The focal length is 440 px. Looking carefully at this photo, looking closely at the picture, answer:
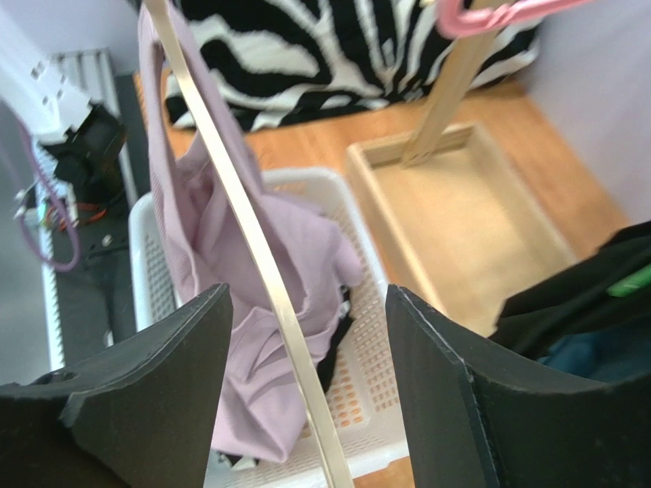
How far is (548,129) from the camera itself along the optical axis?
0.819m

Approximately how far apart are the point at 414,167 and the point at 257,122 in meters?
0.268

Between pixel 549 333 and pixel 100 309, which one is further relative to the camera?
pixel 100 309

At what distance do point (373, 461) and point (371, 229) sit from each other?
0.331m

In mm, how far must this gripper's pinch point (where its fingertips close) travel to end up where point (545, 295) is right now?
294

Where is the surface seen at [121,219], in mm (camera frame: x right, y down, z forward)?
(-281, -34, 590)

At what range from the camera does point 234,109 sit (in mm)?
705

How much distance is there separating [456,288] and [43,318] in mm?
538

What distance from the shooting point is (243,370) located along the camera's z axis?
0.430 m

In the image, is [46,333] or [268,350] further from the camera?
[46,333]

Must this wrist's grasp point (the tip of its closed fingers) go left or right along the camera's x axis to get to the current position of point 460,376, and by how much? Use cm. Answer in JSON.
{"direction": "right", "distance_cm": 2.9}

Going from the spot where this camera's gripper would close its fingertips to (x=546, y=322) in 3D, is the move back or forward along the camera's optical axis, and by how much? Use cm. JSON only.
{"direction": "forward", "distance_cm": 18.8}

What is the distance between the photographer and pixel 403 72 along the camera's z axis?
735mm

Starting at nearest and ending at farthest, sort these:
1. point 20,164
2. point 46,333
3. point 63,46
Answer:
point 46,333 → point 20,164 → point 63,46

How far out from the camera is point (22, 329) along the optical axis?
0.508 m

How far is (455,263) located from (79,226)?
527mm

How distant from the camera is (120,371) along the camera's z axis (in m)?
0.074

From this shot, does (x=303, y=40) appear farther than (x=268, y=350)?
Yes

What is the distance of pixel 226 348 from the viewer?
0.136 meters

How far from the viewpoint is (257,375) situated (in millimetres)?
429

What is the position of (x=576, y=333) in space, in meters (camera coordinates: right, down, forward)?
(0.182, 0.065, 0.320)

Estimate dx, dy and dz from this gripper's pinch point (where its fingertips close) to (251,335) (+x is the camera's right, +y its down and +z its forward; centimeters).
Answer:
(-6.9, 7.5, 28.5)

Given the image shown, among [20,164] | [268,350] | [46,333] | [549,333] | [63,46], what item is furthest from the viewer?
[63,46]

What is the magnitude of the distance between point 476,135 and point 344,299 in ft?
1.303

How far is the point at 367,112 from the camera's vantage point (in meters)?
0.777

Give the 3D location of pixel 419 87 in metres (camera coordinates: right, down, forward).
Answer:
(0.168, -0.281, 0.787)

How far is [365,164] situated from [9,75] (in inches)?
17.29
